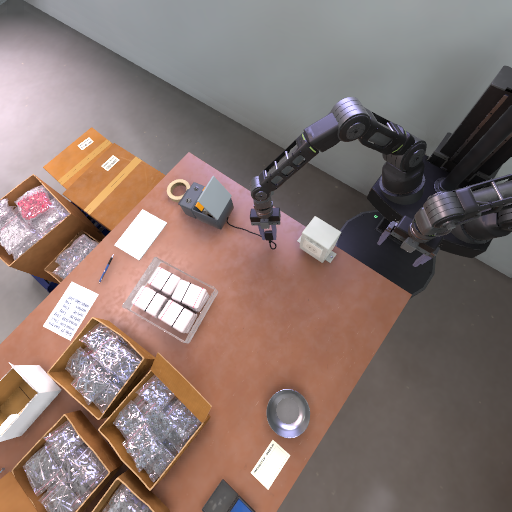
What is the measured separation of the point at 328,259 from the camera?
1.236 metres

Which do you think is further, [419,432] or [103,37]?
[103,37]

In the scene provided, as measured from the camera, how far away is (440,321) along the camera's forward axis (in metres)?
1.832

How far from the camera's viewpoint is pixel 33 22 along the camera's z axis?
10.350 ft

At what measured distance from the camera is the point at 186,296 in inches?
45.38

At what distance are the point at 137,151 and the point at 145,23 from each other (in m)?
0.932

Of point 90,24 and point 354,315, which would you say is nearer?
point 354,315

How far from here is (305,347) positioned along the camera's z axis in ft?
3.696

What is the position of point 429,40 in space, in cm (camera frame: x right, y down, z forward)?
(68.6, -85.2, 115.8)

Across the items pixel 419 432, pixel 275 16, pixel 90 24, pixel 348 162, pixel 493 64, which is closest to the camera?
pixel 493 64

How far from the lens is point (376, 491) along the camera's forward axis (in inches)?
61.62

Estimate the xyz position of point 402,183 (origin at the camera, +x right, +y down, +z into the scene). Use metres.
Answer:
(0.523, -0.259, 1.047)

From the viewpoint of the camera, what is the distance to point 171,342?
3.836ft

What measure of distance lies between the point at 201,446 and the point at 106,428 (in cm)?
33.6

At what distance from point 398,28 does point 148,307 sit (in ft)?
4.951

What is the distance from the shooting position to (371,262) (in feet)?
5.690

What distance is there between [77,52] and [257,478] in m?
3.848

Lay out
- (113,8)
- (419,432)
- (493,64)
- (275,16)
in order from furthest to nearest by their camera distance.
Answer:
(113,8)
(419,432)
(275,16)
(493,64)

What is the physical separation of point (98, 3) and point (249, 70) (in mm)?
1603

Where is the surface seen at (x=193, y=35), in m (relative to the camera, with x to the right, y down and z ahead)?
(-0.425, -1.500, 1.994)

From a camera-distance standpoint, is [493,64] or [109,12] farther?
[109,12]

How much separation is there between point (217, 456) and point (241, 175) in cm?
184.8

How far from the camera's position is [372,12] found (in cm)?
120.8
